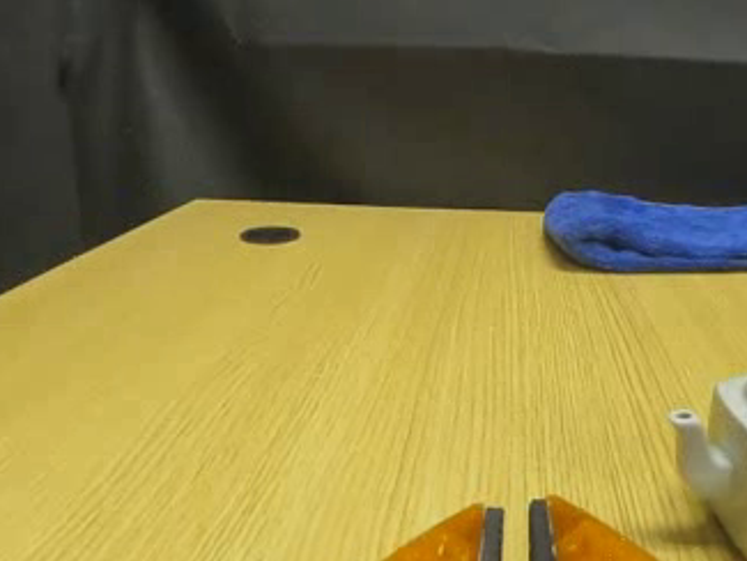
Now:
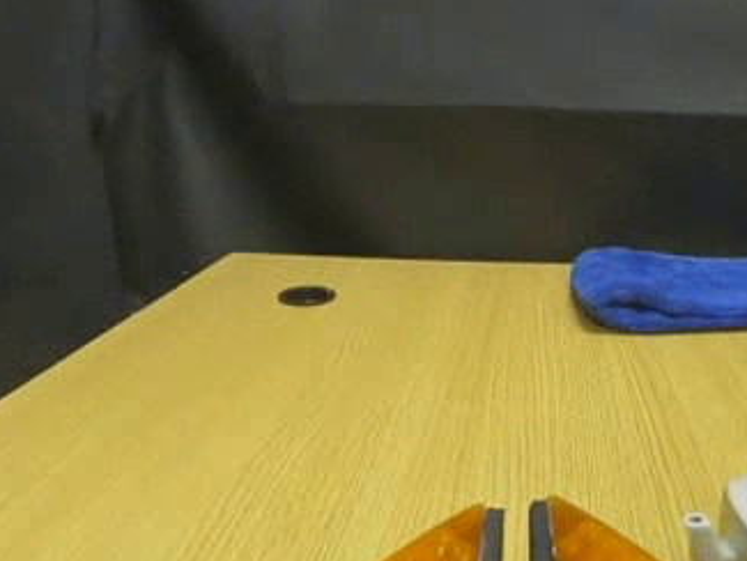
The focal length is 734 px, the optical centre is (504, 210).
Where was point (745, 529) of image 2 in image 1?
[741, 429]
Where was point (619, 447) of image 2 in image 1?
[592, 372]
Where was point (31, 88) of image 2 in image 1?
[0, 32]
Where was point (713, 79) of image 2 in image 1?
[691, 26]
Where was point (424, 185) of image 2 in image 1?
[393, 131]
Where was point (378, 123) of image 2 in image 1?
[348, 67]
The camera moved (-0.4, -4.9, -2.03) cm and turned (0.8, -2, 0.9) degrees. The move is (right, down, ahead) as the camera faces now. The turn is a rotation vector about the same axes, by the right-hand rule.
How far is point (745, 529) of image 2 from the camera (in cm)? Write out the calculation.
Same point in image 1: (741, 429)
Lens distortion: too large to triangulate
Depth by eye ≈ 21.8 cm
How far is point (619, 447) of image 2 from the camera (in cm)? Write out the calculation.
Same point in image 1: (592, 372)
Lens distortion: too large to triangulate
Depth by eye ≈ 37.6 cm
